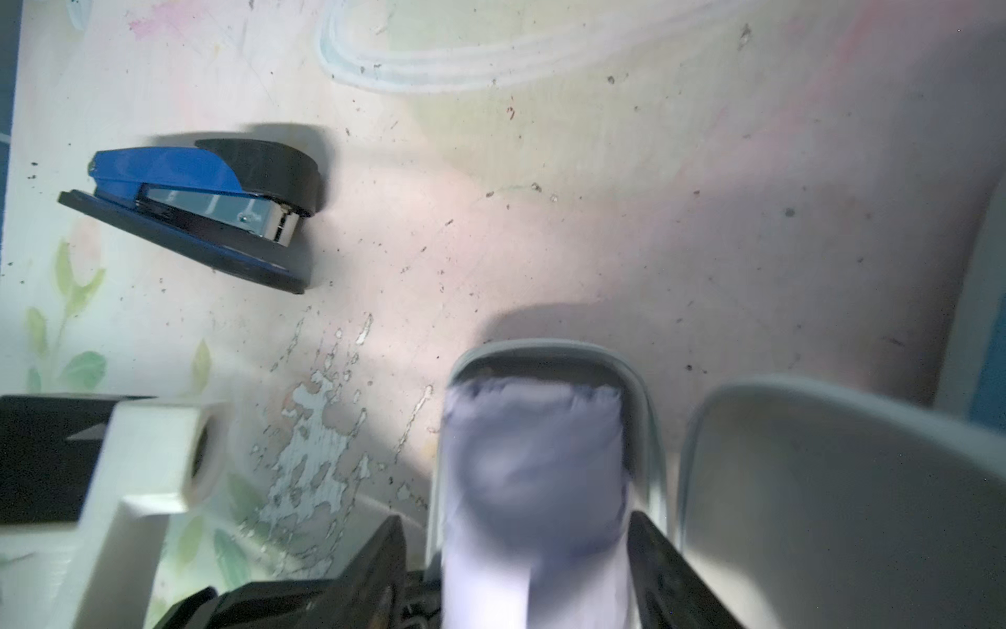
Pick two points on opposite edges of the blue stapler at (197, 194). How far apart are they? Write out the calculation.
True size ≈ 5.5 cm
Opposite edges: (179, 253), (215, 139)
Size in the image = √((215 − 179)² + (253 − 139)²) = 120 px
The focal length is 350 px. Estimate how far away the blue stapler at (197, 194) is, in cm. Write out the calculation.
Depth = focal length × true size / size in the image = 350 × 5.5 / 120 = 16.0 cm
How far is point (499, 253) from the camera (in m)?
0.158
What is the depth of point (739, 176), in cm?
13.0
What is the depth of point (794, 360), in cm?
12.4
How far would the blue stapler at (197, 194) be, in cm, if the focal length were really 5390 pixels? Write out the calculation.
Depth = focal length × true size / size in the image = 5390 × 5.5 / 120 = 247.0 cm
